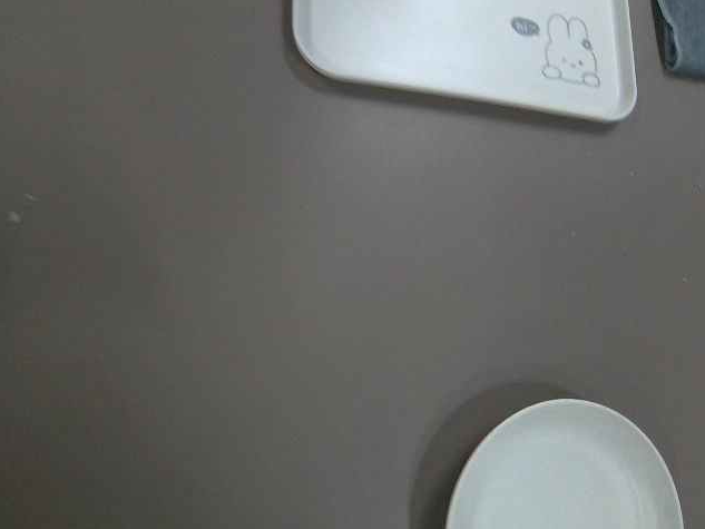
Where along the depth axis is the point at column 285, row 286, counting from the camera in centimetres? Tell me briefly.
It's roughly 35.7 cm from the lens.

what is distance of the point at column 309, row 296 to the camera
Answer in centimetres. Tell me briefly.
The depth is 36.1 cm.

I'd like the distance from the camera to the point at column 477, row 436. Answer in centimetres. Tell me briefly.
Roughly 37.7 cm.

What's the distance to the point at column 222, row 84 from the camera position in centimetres? Tell me briefly.
About 36.6 cm from the camera.

